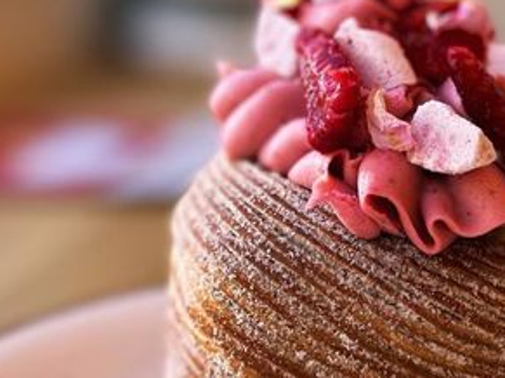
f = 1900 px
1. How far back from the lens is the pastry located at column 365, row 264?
32.5 cm
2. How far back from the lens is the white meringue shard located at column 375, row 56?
33.5 cm
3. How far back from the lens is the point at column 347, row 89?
32.6 cm
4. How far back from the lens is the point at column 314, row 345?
32.5 cm
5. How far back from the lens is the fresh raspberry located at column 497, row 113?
32.9 cm
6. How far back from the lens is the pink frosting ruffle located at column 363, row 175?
32.2 cm
